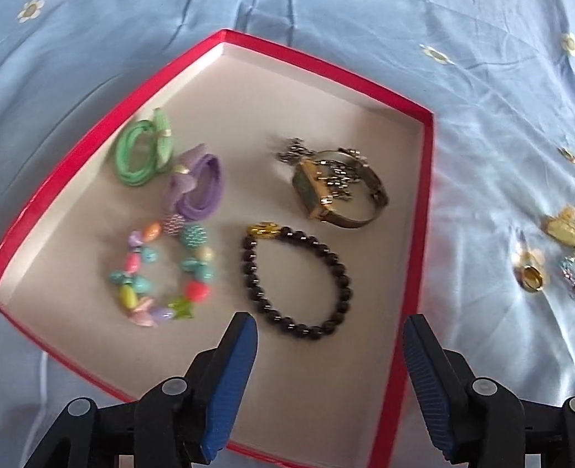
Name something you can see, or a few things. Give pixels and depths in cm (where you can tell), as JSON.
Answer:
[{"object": "black bead bracelet", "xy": [296, 278]}, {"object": "purple hair tie", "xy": [194, 187]}, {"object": "gold watch", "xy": [336, 187]}, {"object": "red-rimmed box", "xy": [417, 225], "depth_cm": 20.4}, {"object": "colourful bead bracelet", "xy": [161, 275]}, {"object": "green hair tie", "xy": [143, 145]}]

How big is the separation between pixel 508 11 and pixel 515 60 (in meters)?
0.094

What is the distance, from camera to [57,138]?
19.6 centimetres

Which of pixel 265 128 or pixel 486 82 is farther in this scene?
pixel 486 82

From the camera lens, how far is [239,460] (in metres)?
0.130

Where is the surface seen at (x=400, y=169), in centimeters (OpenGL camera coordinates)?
(8.7, 5.1, -25.2)

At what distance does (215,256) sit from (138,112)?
121 millimetres

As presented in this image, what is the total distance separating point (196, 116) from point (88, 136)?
0.286 ft

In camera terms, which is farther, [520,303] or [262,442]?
[520,303]

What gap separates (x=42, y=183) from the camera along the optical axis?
152 millimetres

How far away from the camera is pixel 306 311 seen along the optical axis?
0.580 feet

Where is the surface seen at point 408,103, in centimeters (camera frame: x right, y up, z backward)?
(10.4, 11.6, -27.3)

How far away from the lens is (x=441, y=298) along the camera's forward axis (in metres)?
0.190

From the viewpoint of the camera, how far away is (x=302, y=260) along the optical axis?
0.193 meters

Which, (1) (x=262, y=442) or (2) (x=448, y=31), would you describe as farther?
(2) (x=448, y=31)

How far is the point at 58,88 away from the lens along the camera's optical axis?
9.46 inches

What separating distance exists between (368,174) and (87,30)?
373 millimetres

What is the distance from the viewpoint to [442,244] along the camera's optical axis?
0.715 feet
